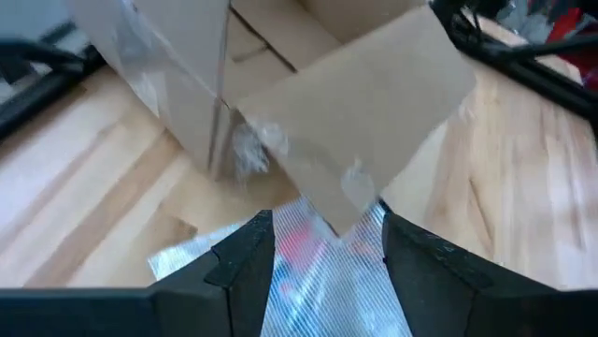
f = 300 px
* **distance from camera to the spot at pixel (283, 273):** 25 cm
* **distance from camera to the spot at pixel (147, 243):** 27 cm
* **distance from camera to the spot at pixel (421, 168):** 41 cm
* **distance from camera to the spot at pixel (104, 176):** 29 cm
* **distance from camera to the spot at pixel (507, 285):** 6 cm
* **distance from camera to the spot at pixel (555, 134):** 53 cm
